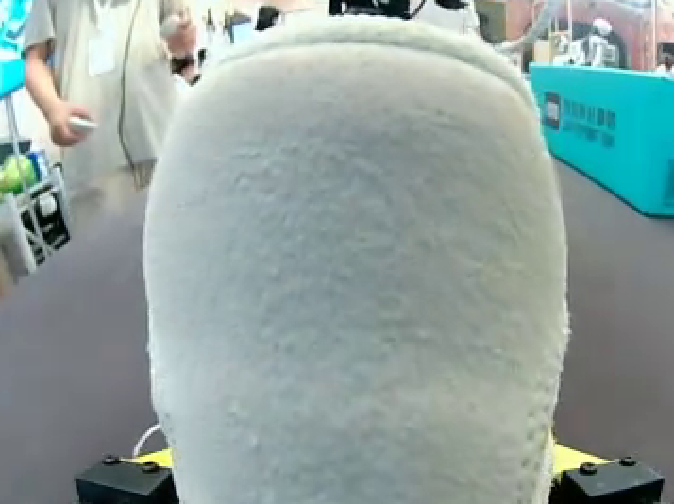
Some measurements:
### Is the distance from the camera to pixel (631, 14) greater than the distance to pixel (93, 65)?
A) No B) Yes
B) Yes

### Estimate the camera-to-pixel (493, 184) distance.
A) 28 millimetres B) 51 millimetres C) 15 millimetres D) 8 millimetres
B) 51 millimetres

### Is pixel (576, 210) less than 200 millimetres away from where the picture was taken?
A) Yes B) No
B) No

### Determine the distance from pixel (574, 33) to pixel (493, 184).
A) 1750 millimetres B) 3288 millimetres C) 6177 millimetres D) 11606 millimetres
C) 6177 millimetres

